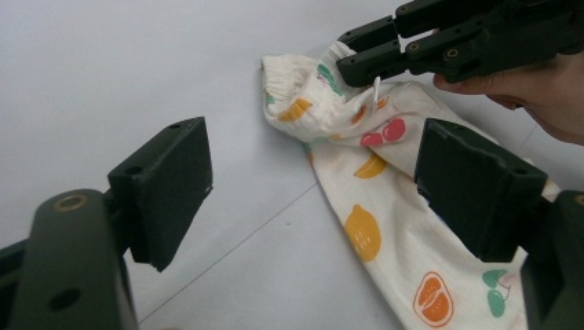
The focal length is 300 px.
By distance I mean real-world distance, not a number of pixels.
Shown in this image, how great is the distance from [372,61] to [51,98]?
7.21 inches

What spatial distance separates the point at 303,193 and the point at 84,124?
0.416ft

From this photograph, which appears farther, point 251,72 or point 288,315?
point 251,72

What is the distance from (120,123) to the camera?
0.166 metres

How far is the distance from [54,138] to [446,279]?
0.763 ft

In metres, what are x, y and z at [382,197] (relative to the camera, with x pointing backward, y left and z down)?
(-0.193, -0.059, 0.021)

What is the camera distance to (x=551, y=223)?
6.8cm

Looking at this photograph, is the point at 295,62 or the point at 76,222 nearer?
the point at 76,222

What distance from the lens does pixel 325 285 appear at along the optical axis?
0.156m

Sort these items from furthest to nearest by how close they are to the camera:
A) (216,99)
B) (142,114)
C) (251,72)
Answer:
(251,72) > (216,99) > (142,114)

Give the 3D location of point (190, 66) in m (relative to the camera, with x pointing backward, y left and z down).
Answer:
(-0.201, 0.067, -0.066)

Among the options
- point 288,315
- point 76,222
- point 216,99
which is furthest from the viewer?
point 216,99

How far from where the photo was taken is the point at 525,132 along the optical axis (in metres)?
0.283

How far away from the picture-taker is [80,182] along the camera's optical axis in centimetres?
14.4

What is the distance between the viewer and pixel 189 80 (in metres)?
0.195

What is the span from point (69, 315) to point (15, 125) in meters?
0.152

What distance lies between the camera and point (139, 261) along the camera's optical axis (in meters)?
0.079

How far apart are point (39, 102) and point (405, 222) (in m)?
0.221

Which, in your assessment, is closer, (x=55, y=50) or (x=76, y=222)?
(x=76, y=222)

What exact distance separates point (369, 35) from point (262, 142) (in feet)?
0.324

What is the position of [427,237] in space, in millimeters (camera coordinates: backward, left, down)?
(-189, -87, 46)

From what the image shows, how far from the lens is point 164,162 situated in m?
0.079

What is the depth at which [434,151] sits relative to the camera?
3.79 inches
